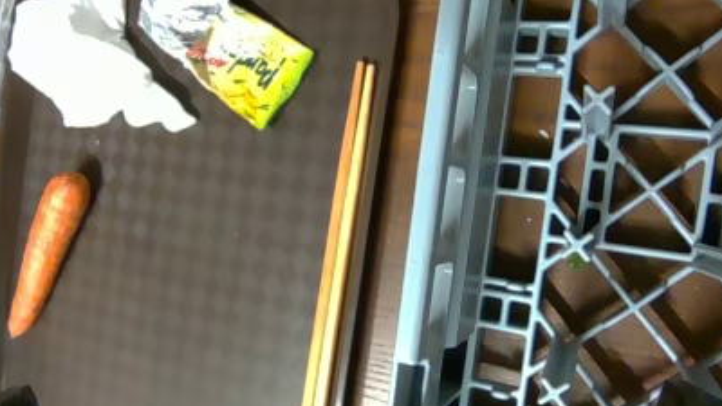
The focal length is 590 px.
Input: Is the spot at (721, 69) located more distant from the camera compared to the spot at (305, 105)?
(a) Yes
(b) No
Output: b
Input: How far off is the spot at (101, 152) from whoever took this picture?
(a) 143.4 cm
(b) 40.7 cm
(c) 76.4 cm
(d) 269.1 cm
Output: b
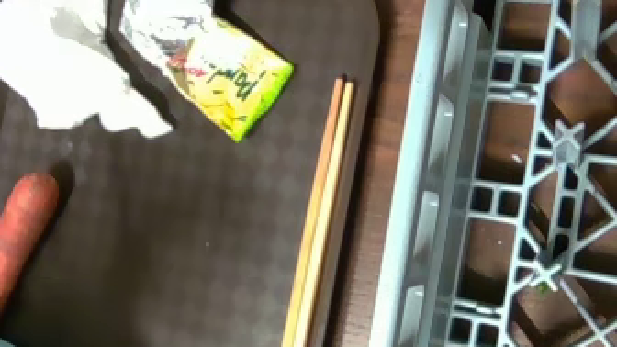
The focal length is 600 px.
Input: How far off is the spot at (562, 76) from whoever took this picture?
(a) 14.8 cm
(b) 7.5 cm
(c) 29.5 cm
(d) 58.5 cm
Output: c
